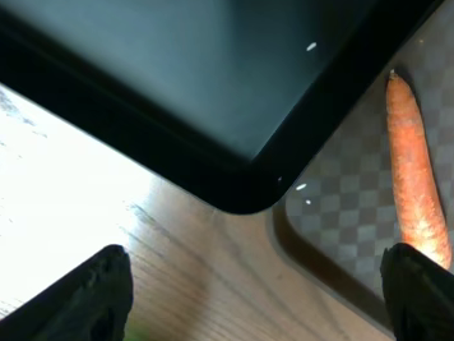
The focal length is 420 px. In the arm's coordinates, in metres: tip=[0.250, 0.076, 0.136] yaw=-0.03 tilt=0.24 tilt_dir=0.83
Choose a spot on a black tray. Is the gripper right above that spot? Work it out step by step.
Black tray: at (144, 4)
Going straight down, the gripper lands at: (212, 109)
Offset right in the image ≈ -0.035 m
Offset up in the image ≈ 0.056 m
Image right, in the arm's axes = (cos(yaw), sin(yaw)) = (cos(-0.03), sin(-0.03)) = (1.000, -0.030)
Image up, in the arm's axes = (-sin(yaw), cos(yaw)) = (0.030, 1.000)
Move = offset right × image right + offset up × image up = -0.035 × (1.000, -0.030) + 0.056 × (0.030, 1.000) = (-0.033, 0.057) m
New position = tip + move = (0.250, 0.076) + (-0.033, 0.057) = (0.217, 0.133) m
Length of the move = √((-0.033)² + 0.057²) = 0.066 m
Lined up (within 0.02 m)? 0.066 ≥ 0.02, so no
